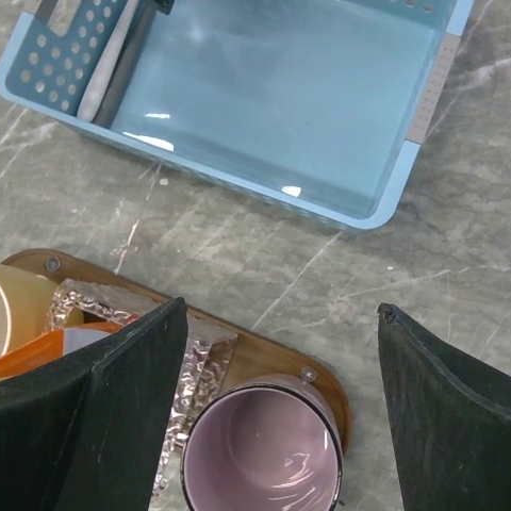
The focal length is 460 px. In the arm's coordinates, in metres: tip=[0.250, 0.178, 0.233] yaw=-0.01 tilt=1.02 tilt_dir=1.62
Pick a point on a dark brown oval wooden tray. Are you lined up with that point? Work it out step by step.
Dark brown oval wooden tray: at (261, 357)
Going straight down, the gripper lands at: (317, 317)
Offset right in the image: about -0.041 m
Offset up in the image: about -0.029 m
Image right, in the arm's axes = (cos(yaw), sin(yaw)) = (cos(-0.01), sin(-0.01)) = (1.000, -0.010)
Image up, in the arm's axes = (-sin(yaw), cos(yaw)) = (0.010, 1.000)
Move = offset right * image right + offset up * image up = -0.041 * (1.000, -0.010) + (-0.029) * (0.010, 1.000) = (-0.041, -0.029) m
Target = tip + move = (0.250, 0.178) + (-0.041, -0.029) = (0.209, 0.149) m
Distance to move = sqrt((-0.041)^2 + (-0.029)^2) = 0.050 m
Lined up (within 0.02 m)? 0.050 >= 0.02, so no
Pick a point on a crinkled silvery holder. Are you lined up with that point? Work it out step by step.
Crinkled silvery holder: at (111, 302)
Going straight down, the gripper lands at: (317, 317)
Offset right in the image: about -0.118 m
Offset up in the image: about 0.008 m
Image right, in the arm's axes = (cos(yaw), sin(yaw)) = (cos(-0.01), sin(-0.01)) = (1.000, -0.010)
Image up, in the arm's axes = (-sin(yaw), cos(yaw)) = (0.010, 1.000)
Move = offset right * image right + offset up * image up = -0.118 * (1.000, -0.010) + 0.008 * (0.010, 1.000) = (-0.118, 0.009) m
Target = tip + move = (0.250, 0.178) + (-0.118, 0.009) = (0.132, 0.187) m
Distance to move = sqrt((-0.118)^2 + 0.009^2) = 0.118 m
Lined up (within 0.02 m)? 0.118 >= 0.02, so no
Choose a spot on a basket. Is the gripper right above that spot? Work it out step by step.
Basket: at (274, 93)
Going straight down, the gripper lands at: (317, 317)
Offset right in the image: about -0.037 m
Offset up in the image: about 0.190 m
Image right, in the arm's axes = (cos(yaw), sin(yaw)) = (cos(-0.01), sin(-0.01)) = (1.000, -0.010)
Image up, in the arm's axes = (-sin(yaw), cos(yaw)) = (0.010, 1.000)
Move = offset right * image right + offset up * image up = -0.037 * (1.000, -0.010) + 0.190 * (0.010, 1.000) = (-0.035, 0.190) m
Target = tip + move = (0.250, 0.178) + (-0.035, 0.190) = (0.215, 0.368) m
Distance to move = sqrt((-0.035)^2 + 0.190^2) = 0.193 m
Lined up (within 0.02 m)? 0.193 >= 0.02, so no
